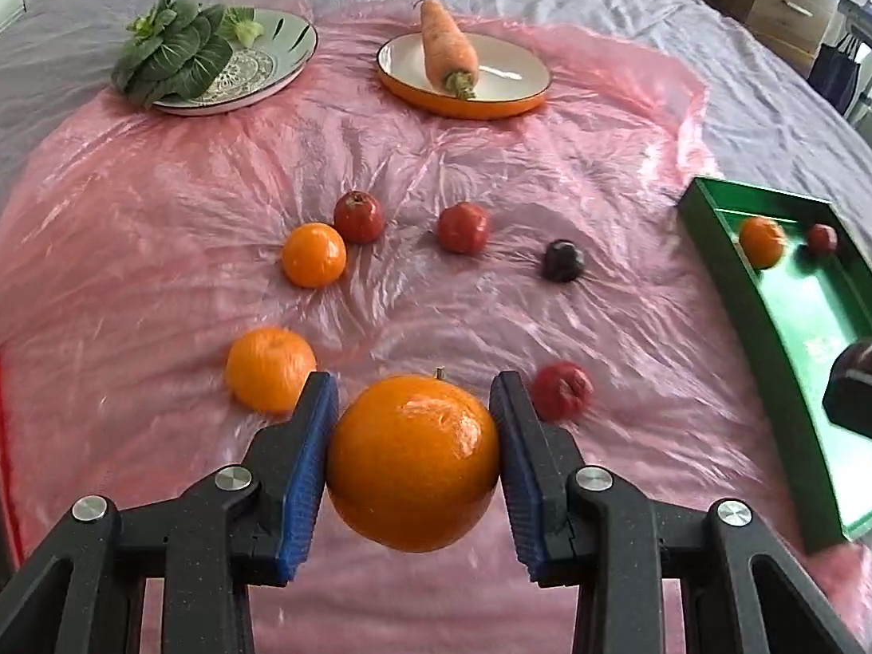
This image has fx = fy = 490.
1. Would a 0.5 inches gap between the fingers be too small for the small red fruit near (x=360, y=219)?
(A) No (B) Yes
(B)
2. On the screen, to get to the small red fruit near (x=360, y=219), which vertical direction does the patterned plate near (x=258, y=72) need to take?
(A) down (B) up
(A)
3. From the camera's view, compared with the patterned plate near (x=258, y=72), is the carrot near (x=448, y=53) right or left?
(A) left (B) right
(B)
